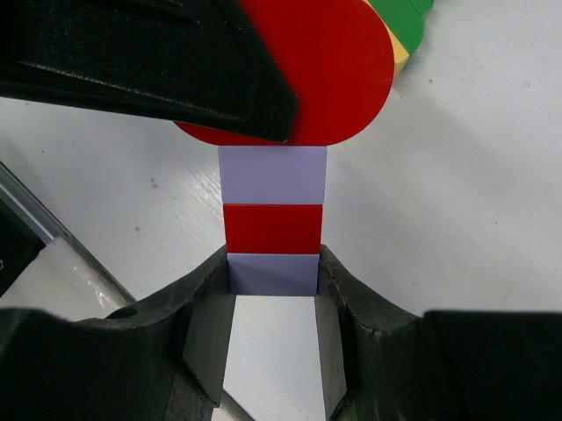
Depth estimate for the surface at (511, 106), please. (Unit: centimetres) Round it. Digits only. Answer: 23
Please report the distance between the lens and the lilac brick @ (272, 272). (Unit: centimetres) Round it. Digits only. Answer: 13
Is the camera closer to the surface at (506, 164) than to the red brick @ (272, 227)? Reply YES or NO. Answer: NO
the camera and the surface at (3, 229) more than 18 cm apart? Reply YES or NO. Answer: YES
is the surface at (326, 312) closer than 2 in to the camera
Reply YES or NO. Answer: NO
